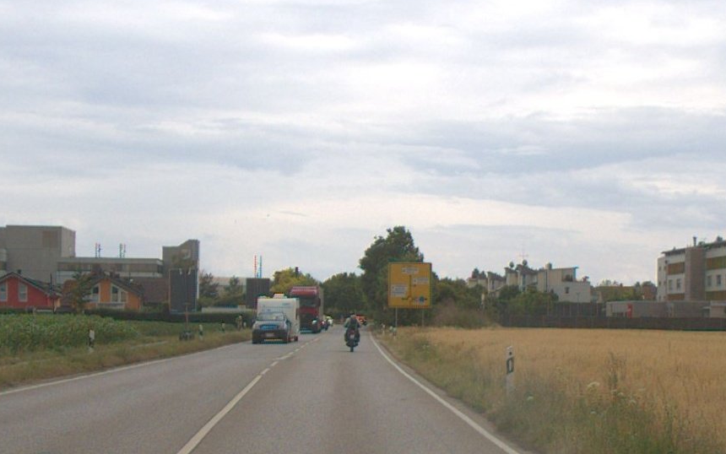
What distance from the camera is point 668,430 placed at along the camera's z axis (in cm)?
1342

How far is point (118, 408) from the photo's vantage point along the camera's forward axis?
2178 cm

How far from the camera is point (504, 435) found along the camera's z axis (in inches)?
731

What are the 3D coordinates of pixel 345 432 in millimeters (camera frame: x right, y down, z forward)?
(-229, 2596, 17957)

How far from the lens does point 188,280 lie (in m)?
64.8

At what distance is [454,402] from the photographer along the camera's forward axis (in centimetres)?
2505

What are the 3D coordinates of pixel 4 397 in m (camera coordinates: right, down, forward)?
(-6.62, 3.00, 24.99)

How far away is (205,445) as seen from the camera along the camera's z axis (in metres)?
15.6

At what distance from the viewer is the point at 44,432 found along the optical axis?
1751cm

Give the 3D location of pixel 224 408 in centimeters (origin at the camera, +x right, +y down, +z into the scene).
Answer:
(-224, 277, 2181)

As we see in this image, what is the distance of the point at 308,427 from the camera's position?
1867cm

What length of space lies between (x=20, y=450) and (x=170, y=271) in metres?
50.0

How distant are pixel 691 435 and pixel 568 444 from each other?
2861 mm

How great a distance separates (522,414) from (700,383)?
2.45 meters

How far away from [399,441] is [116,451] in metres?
3.73

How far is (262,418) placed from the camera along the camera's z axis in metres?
20.1

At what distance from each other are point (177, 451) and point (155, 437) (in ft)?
5.57

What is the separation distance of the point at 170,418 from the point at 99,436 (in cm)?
310
